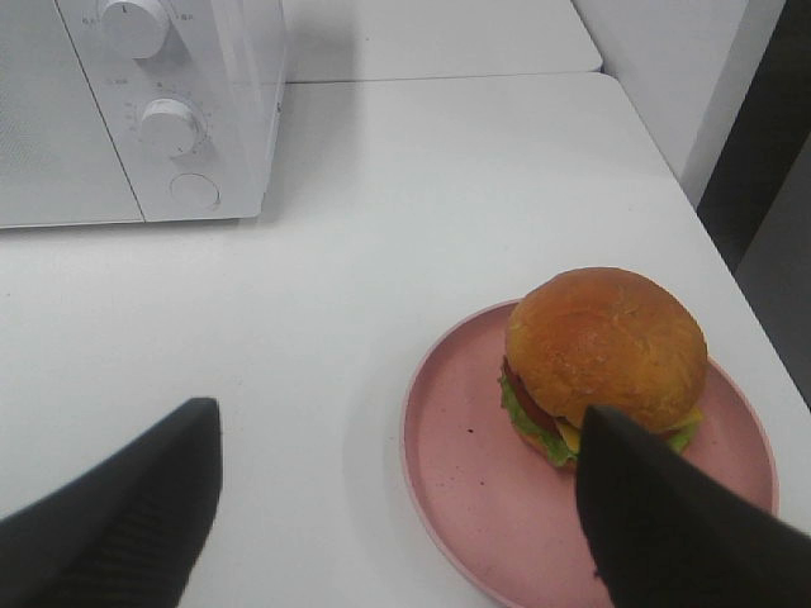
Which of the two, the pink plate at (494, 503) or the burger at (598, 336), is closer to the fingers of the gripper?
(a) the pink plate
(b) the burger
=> (b)
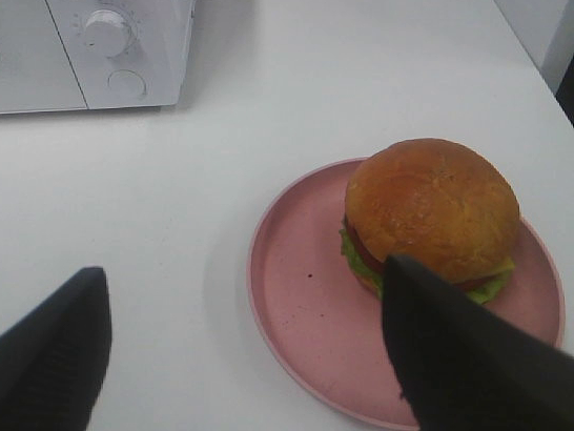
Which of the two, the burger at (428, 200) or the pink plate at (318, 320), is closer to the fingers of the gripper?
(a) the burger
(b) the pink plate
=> (a)
